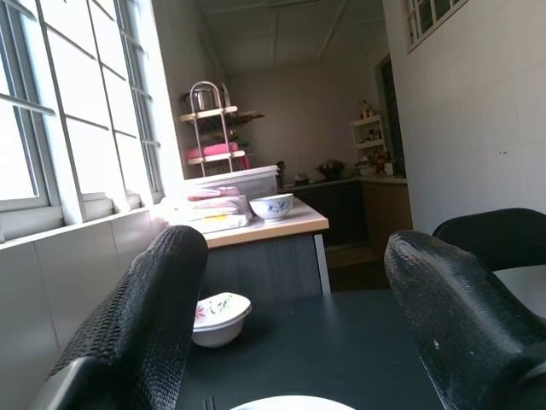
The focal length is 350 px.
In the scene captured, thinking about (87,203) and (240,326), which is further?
(87,203)

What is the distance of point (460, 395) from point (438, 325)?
0.52 inches

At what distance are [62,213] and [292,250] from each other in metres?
0.480

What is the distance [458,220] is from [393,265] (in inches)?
43.52

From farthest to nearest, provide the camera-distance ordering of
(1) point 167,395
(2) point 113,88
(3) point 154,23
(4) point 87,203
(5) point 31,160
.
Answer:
(3) point 154,23 > (2) point 113,88 > (4) point 87,203 > (5) point 31,160 > (1) point 167,395

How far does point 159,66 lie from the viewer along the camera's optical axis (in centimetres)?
118.9

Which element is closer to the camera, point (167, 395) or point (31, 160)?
point (167, 395)

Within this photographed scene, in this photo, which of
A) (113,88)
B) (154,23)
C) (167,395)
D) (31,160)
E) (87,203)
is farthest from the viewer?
(154,23)

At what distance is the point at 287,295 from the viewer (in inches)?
32.50

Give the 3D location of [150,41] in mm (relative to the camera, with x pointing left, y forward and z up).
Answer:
(441, 1189, 558)

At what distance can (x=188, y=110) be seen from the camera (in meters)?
1.328

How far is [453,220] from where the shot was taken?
3.514ft

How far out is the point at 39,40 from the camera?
63.3 centimetres

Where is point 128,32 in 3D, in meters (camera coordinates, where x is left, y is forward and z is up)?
(0.498, 1.143, 0.568)

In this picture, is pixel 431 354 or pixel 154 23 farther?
pixel 154 23

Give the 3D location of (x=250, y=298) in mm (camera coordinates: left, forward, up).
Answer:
(66, 825, -228)

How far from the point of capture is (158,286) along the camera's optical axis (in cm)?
6.9

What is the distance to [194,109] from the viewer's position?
126.7cm

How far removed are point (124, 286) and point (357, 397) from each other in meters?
0.422

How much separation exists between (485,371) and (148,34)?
1.373m

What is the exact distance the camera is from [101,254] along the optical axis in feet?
1.887

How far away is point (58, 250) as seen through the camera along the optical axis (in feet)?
1.505

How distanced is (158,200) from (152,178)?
7.6 centimetres
